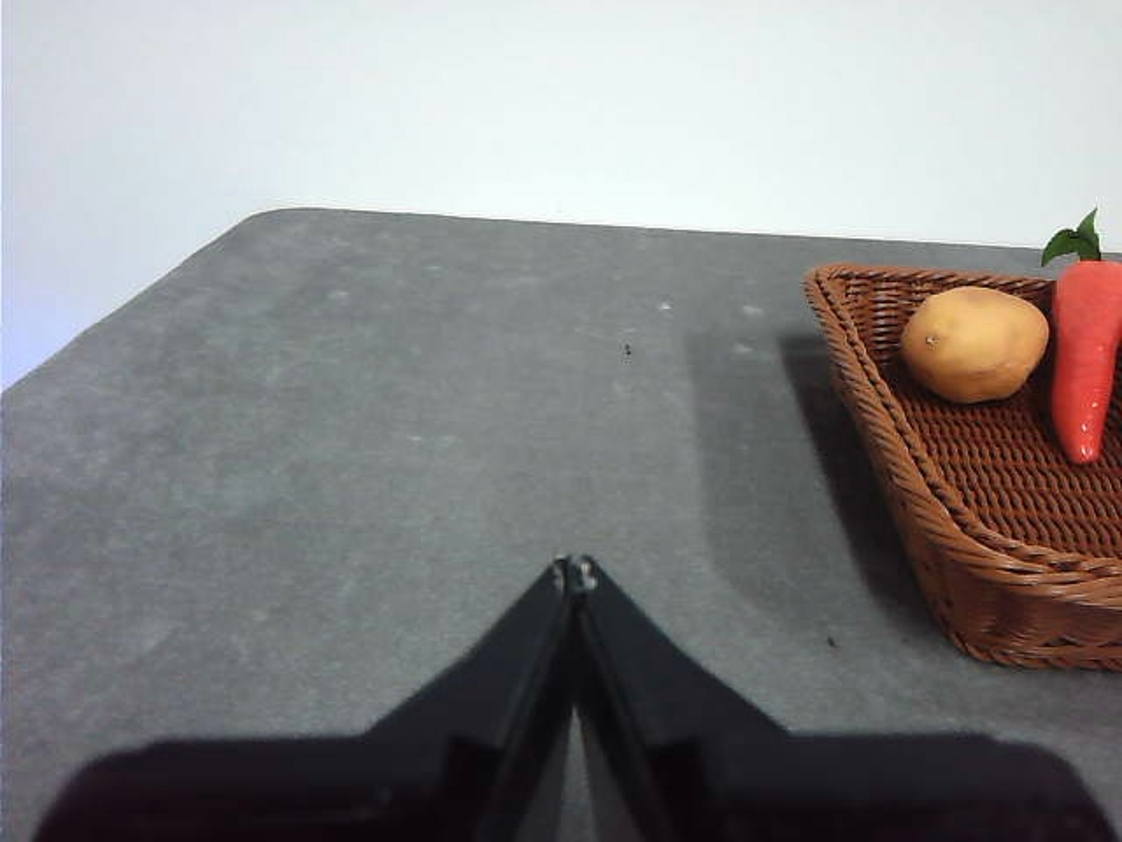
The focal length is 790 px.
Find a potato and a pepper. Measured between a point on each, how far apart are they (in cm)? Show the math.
Potato: pixel (975, 341), depth ≈ 40.8 cm
Pepper: pixel (1089, 288), depth ≈ 43.8 cm
Gap in the image plane ≈ 8.4 cm
Depth gap = 43.8 - 40.8 = 3.0 cm
Total distance = √(gap in the image plane² + depth gap²) = √(8.4² + 3.0²) = 8.9 cm
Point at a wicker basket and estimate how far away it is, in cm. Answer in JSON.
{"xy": [1003, 478], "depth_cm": 38.3}
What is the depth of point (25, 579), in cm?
30.7
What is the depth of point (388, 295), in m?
0.571
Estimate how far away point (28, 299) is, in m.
0.791
